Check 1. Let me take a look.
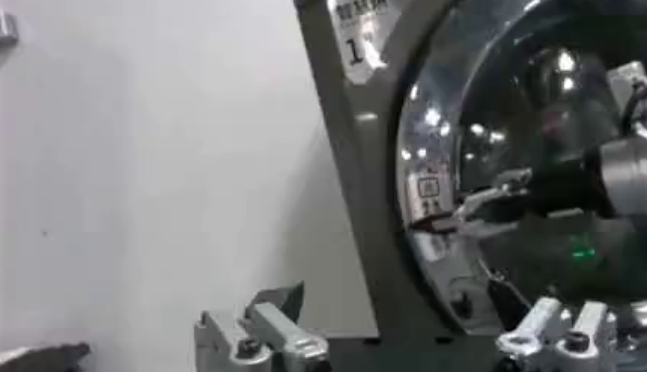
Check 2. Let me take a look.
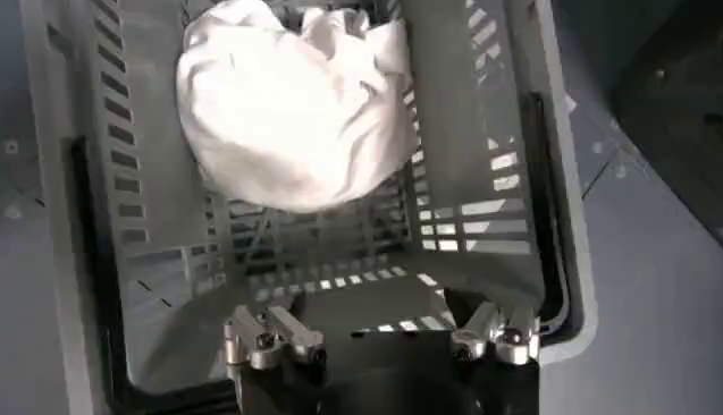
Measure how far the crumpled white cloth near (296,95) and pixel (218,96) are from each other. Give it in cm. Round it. approx. 7 centimetres
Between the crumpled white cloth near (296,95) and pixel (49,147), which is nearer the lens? pixel (49,147)
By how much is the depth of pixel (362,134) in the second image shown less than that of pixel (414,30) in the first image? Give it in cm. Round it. 19 centimetres
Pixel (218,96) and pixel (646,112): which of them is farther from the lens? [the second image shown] pixel (646,112)
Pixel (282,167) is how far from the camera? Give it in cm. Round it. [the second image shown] approx. 36 centimetres
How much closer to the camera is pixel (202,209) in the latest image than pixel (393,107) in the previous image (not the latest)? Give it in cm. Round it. 21 centimetres
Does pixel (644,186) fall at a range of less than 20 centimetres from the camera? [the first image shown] no
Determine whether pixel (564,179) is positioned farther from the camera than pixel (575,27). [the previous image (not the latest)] no
